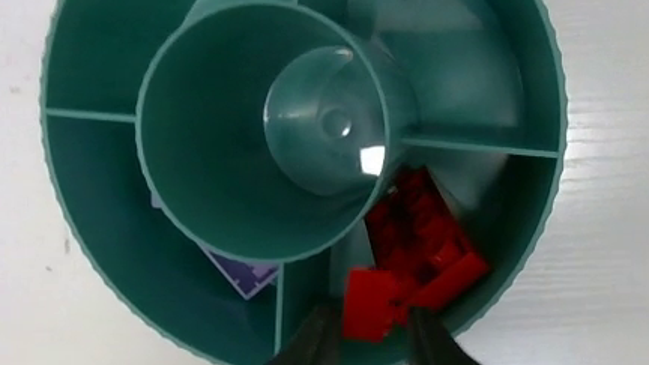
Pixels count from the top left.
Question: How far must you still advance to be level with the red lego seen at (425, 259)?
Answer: About 1.2in, forward only.

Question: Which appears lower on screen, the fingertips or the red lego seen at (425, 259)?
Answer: In the shot, the fingertips appear lower than the red lego seen at (425, 259).

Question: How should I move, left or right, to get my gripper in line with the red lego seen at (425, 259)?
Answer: I'd say right.

